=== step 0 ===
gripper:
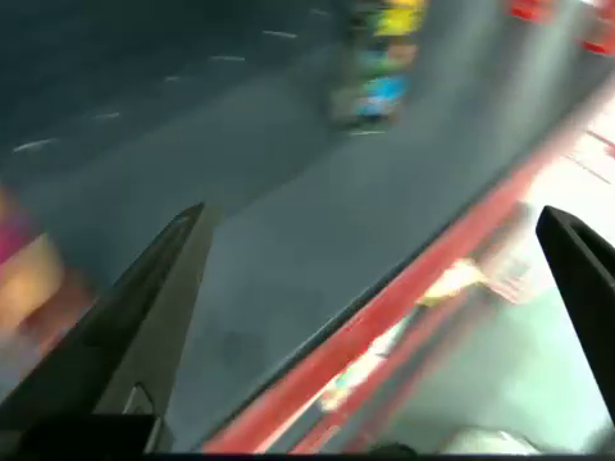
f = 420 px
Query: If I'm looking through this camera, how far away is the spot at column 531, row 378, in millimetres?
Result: 1185 mm
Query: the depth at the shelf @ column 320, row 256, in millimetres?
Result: 374 mm
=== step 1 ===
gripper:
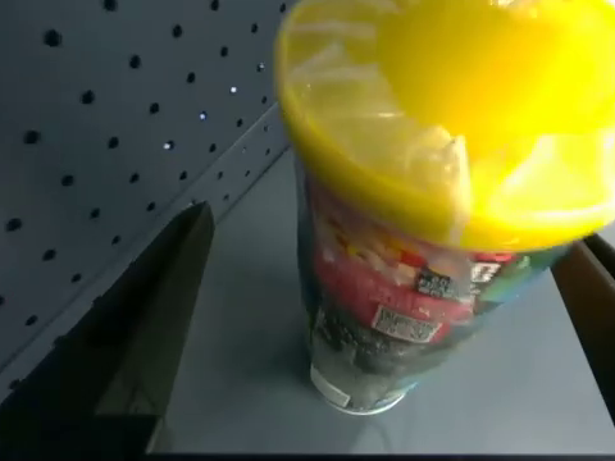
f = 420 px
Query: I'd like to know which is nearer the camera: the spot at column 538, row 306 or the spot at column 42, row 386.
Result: The spot at column 42, row 386
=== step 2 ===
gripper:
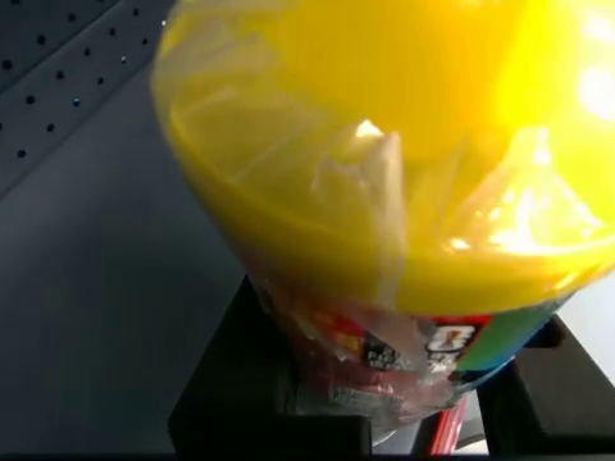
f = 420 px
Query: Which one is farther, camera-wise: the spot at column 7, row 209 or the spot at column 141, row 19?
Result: The spot at column 141, row 19
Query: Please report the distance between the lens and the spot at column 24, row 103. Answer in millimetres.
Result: 278 mm
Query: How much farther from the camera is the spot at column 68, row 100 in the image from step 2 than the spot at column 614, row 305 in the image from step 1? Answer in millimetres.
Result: 220 mm
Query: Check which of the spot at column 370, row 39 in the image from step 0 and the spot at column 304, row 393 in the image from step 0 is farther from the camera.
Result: The spot at column 370, row 39 in the image from step 0
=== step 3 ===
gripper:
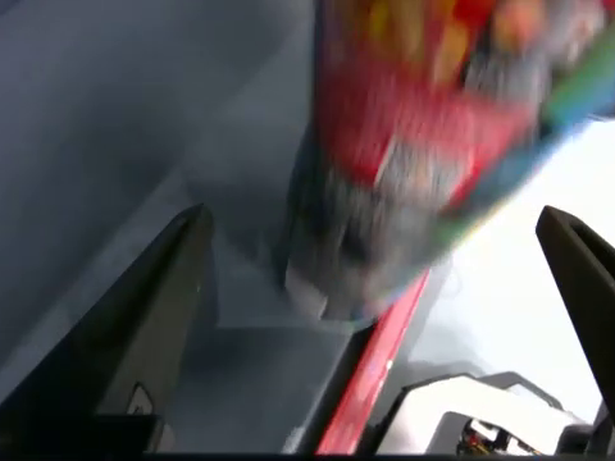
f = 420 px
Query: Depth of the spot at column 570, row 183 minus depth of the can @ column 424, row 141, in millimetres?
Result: 1243 mm
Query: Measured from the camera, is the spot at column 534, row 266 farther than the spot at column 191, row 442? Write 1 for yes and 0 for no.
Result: 1
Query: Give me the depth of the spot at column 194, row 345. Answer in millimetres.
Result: 217 mm
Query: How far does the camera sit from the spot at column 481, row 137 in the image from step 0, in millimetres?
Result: 459 mm
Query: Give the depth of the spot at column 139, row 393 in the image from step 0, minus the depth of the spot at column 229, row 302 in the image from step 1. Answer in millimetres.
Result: -192 mm
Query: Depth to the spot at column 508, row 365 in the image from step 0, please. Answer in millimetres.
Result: 1187 mm
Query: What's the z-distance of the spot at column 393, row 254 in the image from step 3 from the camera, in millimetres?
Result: 128 mm
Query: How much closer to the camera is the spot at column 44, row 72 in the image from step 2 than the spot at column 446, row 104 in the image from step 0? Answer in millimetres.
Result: 210 mm
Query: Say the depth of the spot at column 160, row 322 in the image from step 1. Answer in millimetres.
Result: 92 mm
